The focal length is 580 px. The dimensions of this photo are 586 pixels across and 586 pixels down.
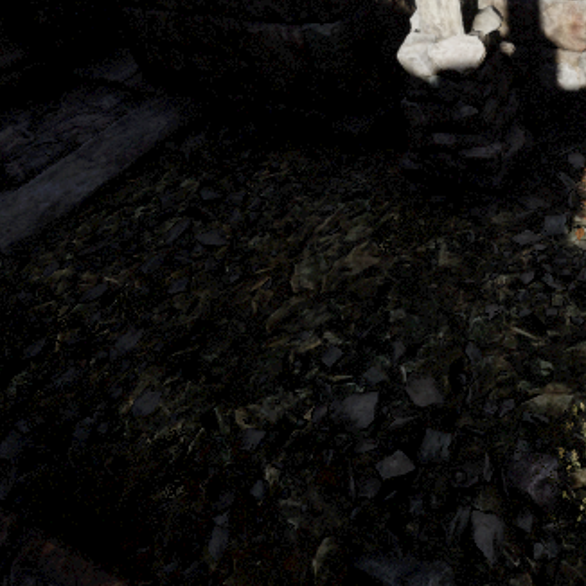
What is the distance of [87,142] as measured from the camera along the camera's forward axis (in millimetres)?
6338

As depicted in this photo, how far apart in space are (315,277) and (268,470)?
4.19 ft

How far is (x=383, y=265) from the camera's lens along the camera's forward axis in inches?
145

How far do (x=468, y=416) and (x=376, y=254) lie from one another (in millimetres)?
1370

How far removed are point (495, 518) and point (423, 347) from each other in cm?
95

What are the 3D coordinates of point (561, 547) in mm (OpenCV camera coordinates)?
(1036, 959, 2211)

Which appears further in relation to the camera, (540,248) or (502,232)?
(502,232)

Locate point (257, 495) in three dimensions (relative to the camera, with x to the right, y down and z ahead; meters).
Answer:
(-0.12, 0.90, 2.89)

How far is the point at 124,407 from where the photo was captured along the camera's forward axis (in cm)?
367

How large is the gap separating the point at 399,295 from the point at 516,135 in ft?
4.70

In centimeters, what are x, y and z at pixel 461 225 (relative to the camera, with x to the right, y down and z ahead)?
(114, -46, 372)

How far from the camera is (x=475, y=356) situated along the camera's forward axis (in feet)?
9.55

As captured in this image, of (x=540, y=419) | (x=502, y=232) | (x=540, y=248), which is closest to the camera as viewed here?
(x=540, y=419)

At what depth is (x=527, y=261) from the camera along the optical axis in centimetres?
329

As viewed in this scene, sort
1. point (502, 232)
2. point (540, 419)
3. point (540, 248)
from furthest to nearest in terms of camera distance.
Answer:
point (502, 232) > point (540, 248) > point (540, 419)

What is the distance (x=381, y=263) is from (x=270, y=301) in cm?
75

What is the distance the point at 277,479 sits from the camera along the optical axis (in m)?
2.94

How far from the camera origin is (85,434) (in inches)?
142

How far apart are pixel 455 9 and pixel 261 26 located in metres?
2.06

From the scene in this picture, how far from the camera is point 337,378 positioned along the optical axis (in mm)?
3190

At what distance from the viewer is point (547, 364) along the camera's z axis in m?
2.74
